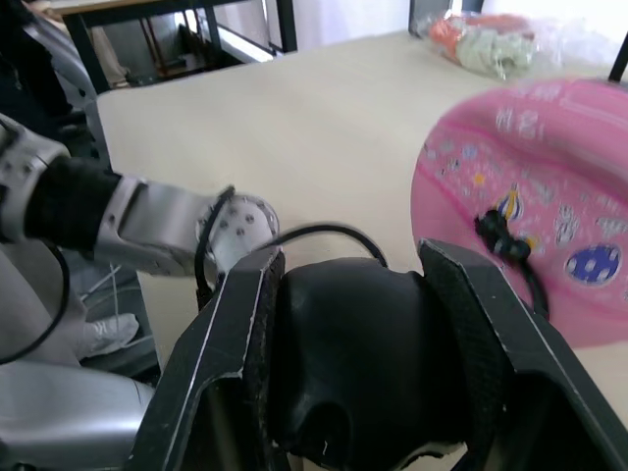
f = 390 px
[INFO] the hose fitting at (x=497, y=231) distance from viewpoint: 24.3 centimeters
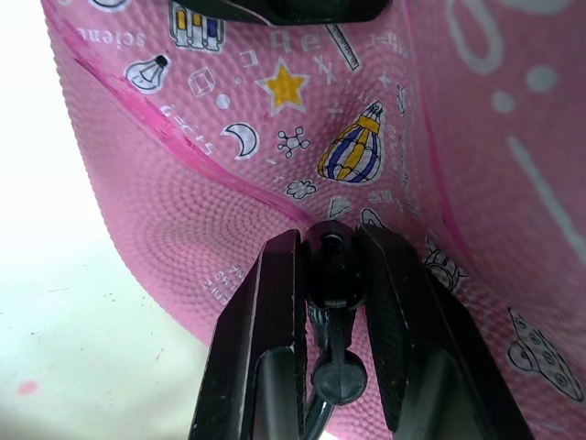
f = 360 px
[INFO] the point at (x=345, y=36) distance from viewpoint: 6.9 centimeters
